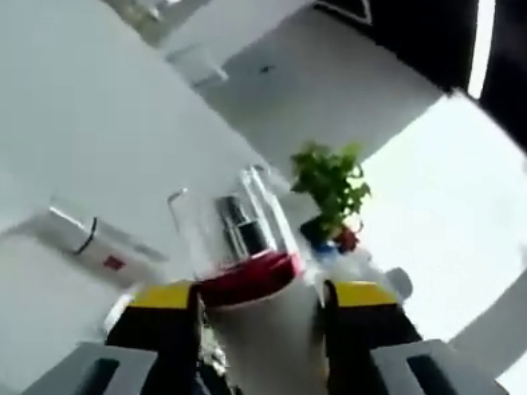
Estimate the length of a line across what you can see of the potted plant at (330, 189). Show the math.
Physical span ≈ 36.2 cm
Edges: (329, 148), (333, 242)
Apparent span = √((333 - 329)² + (242 - 148)²) = 94 px
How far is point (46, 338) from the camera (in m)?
0.112
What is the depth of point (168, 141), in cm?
52.3
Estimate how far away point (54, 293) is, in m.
0.142
